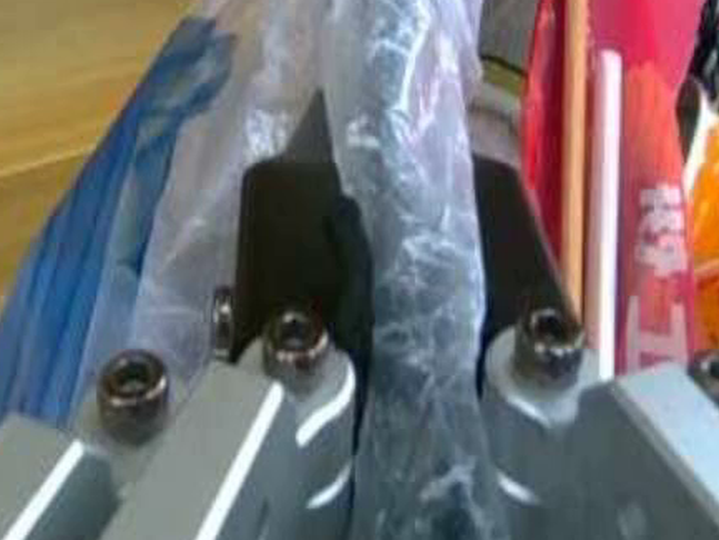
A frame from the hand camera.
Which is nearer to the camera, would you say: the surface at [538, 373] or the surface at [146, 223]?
surface at [538, 373]
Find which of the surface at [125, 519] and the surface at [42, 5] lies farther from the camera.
surface at [42, 5]
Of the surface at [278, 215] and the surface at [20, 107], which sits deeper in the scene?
surface at [20, 107]
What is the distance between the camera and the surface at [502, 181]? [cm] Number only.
12.6
